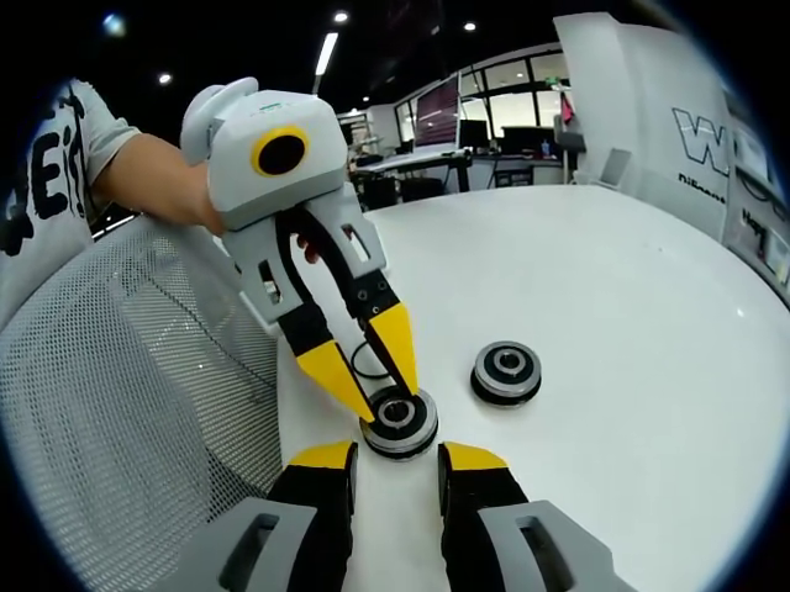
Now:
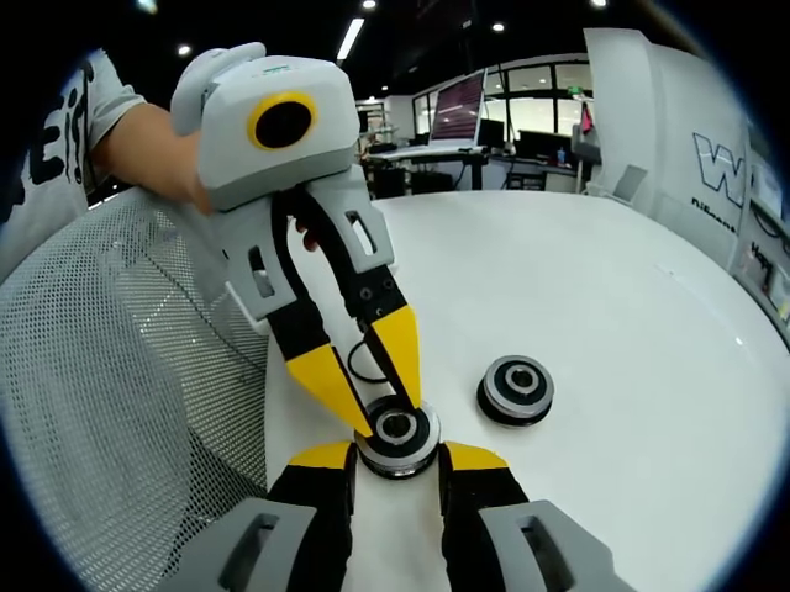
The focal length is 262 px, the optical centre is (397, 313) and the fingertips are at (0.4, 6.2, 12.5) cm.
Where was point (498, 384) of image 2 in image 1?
[487, 368]
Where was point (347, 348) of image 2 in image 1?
[350, 347]
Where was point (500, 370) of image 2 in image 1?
[489, 355]
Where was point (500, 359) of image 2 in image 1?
[489, 346]
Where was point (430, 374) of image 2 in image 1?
[425, 363]
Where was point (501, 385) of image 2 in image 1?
[491, 368]
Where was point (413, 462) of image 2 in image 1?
[413, 443]
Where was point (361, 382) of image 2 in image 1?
[364, 378]
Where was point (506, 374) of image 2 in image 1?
[494, 358]
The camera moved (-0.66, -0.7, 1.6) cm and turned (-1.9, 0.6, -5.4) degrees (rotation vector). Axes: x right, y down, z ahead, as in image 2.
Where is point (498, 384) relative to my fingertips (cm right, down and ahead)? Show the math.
Same point in image 1: (487, 368)
Lens distortion: too large to triangulate
Depth by eye ≈ 13.2 cm
Right of the camera ≈ 5.5 cm
Down from the camera ≈ 3.9 cm
From the fingertips = (right, down, depth) − fingertips = (5.5, 3.9, 13.2) − (0.4, 6.2, 12.5) = (5.1, -2.3, 0.7) cm
Between the fingers? no
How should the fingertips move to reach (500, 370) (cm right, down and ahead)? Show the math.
Same point in image 1: (489, 355)
Lens distortion: too large to triangulate
Depth by eye ≈ 13.9 cm
Right of the camera ≈ 5.9 cm
Down from the camera ≈ 3.3 cm
From the fingertips = (right, down, depth) − fingertips = (5.9, 3.3, 13.9) − (0.4, 6.2, 12.5) = (5.5, -2.9, 1.4) cm
Between the fingers? no
